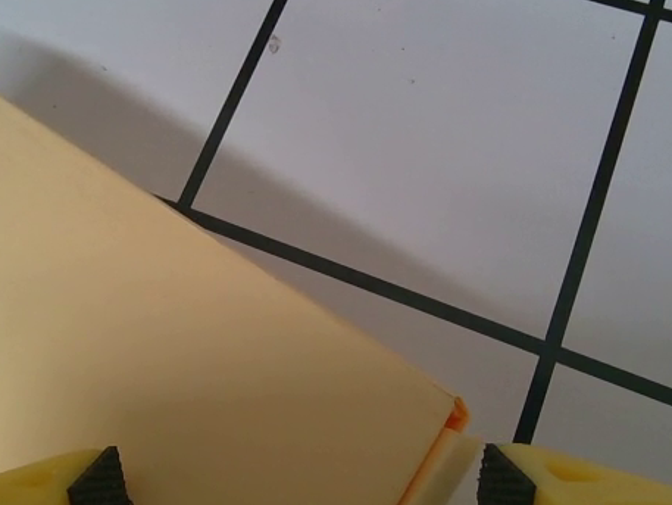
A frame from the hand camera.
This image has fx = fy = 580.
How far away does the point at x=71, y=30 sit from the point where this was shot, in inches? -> 6.7 inches
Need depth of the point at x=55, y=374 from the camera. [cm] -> 9.7 centimeters
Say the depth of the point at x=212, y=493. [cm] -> 9.4 centimeters
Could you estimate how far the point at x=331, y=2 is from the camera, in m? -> 0.171 meters
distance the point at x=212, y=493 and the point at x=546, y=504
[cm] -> 5.2 centimeters
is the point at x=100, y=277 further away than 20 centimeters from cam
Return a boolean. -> False
